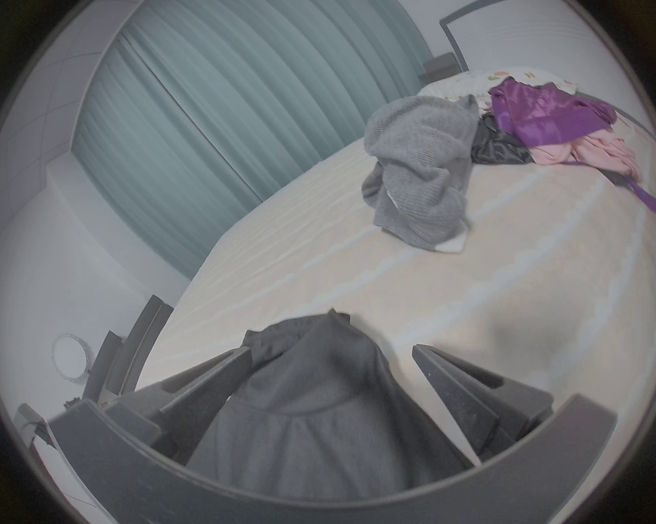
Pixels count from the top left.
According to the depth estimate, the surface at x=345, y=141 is 103.3 centimetres from the camera.
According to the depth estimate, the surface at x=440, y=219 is 13.1 centimetres from the camera.
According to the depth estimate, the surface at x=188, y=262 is 182.6 centimetres from the camera.
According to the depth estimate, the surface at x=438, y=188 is 12.9 centimetres from the camera.
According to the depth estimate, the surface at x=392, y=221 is 17.9 centimetres from the camera.
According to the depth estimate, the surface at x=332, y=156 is 81.7 centimetres from the camera.
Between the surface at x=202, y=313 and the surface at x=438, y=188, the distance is 54.8 centimetres.
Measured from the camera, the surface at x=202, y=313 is 40.4 centimetres away.
